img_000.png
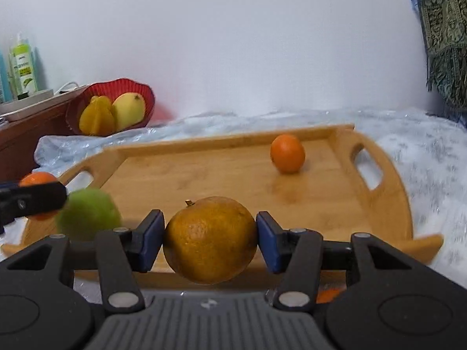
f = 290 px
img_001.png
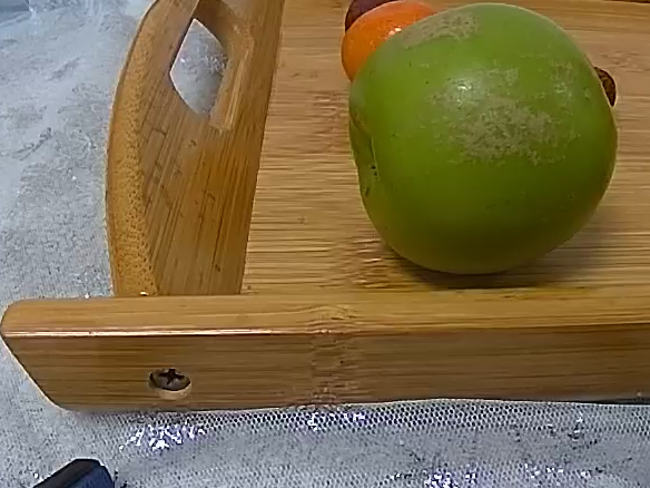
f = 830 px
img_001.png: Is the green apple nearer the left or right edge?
Right
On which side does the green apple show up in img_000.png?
Left
